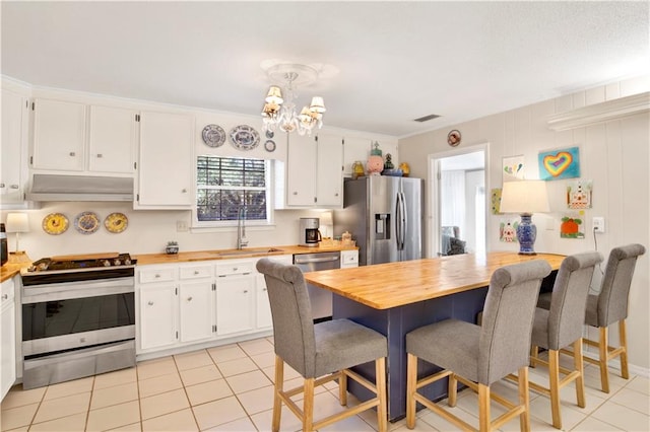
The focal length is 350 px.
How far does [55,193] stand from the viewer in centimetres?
288

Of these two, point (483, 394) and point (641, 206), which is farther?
point (641, 206)

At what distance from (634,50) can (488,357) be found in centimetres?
233

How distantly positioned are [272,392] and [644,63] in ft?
11.9

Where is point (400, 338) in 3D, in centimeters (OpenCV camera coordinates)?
(45, 73, 209)

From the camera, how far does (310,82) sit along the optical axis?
2.83 meters

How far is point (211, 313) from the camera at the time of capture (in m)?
3.34

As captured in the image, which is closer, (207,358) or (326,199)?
(207,358)

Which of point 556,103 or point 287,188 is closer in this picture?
point 556,103

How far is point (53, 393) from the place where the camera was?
2.52m

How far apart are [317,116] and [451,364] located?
1812 mm

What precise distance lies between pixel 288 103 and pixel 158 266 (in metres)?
1.82

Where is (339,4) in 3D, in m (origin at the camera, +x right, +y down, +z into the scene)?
(0.08, -1.10, 1.82)

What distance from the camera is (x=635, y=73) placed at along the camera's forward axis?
2740 millimetres

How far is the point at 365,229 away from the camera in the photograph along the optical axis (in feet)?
13.8

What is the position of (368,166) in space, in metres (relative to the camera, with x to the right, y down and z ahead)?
(0.56, -0.64, 4.57)

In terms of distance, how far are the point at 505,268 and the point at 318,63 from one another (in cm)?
185

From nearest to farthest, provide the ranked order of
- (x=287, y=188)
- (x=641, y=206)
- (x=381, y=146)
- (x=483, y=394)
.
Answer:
(x=483, y=394), (x=641, y=206), (x=287, y=188), (x=381, y=146)

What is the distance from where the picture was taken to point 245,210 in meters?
4.18

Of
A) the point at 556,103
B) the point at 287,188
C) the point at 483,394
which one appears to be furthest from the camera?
the point at 287,188

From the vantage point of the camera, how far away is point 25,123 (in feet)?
9.43

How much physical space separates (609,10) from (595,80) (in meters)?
1.23

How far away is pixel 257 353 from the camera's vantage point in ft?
10.7
